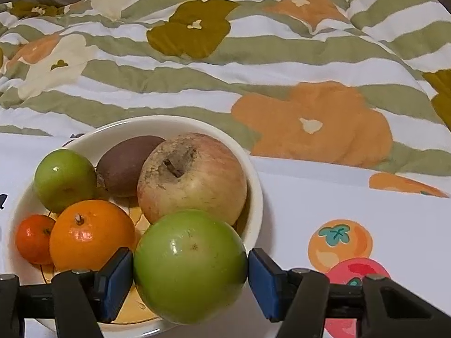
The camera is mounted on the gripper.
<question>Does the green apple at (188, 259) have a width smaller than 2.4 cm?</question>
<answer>Nope.</answer>
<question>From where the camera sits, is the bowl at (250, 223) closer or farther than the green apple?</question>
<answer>Farther.</answer>
